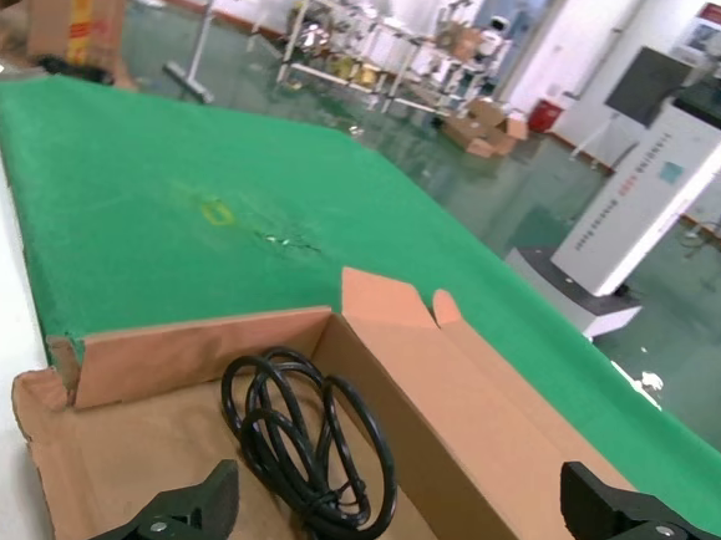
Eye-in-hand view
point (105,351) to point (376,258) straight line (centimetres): 36.2
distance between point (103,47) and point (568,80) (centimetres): 634.1
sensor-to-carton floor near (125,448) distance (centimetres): 26.8
